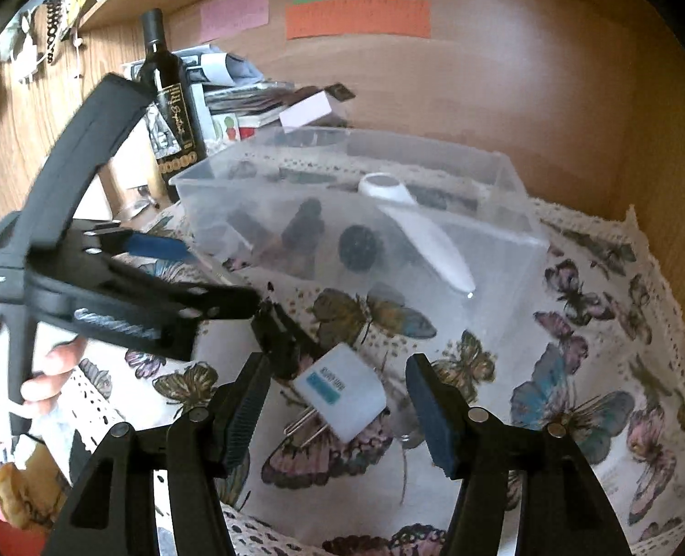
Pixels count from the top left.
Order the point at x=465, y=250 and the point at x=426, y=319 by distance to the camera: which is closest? the point at x=465, y=250
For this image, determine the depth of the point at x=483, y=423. approx. 6.8 cm
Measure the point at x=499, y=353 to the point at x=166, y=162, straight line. approx. 39.8 cm
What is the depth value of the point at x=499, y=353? approx. 15.1 cm
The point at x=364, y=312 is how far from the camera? approx. 17.8 cm
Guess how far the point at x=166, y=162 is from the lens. approx. 28.7 cm
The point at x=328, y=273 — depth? approx. 19.1 cm
